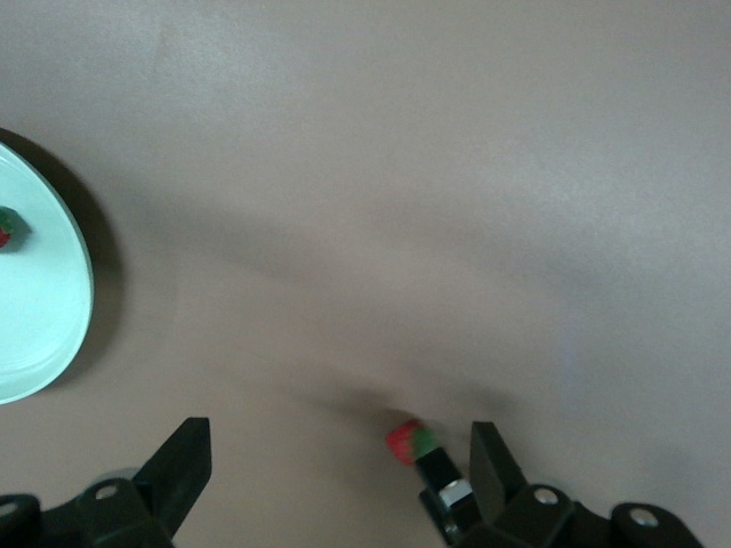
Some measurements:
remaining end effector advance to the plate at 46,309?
5.7 inches
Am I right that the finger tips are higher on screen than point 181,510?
Yes
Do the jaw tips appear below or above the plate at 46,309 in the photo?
Below
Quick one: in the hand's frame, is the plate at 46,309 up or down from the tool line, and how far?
Up: 1.1 inches
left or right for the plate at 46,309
Left
